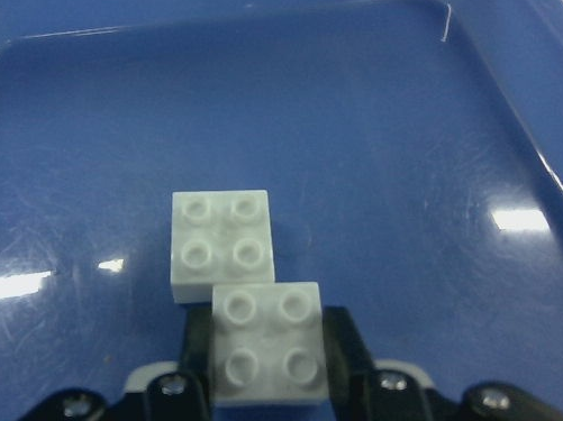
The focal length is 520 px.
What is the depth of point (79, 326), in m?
0.172
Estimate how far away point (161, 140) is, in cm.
21.2
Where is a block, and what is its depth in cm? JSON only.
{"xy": [220, 227], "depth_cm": 17.2}
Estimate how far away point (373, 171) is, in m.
0.206
